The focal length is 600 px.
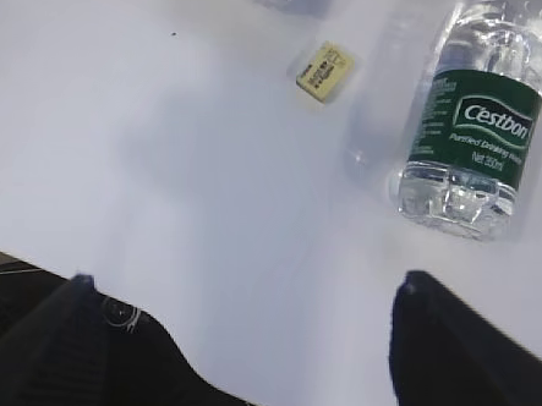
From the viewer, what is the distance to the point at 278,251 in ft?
1.213

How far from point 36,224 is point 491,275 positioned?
0.918 ft

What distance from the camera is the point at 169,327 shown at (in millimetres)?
368

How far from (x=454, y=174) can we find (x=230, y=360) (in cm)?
16.9

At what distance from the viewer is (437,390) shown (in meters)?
0.099

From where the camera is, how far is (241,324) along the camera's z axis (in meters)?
0.366

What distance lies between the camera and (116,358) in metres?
0.956

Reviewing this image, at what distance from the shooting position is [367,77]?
0.379 m

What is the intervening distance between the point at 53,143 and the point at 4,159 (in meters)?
0.033

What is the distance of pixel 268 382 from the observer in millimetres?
362

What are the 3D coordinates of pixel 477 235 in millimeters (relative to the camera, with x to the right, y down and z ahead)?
(112, 17, 332)

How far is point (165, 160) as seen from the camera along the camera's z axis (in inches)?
14.93

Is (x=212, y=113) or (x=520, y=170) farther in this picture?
(x=212, y=113)

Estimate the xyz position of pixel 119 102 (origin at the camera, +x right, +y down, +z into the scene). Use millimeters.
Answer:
(-99, -66, 385)

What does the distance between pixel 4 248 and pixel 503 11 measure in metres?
0.330

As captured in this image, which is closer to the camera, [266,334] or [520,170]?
[520,170]

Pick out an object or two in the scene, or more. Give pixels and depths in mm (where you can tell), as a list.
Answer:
- small eraser [323, 72]: 369 mm
- water bottle [480, 100]
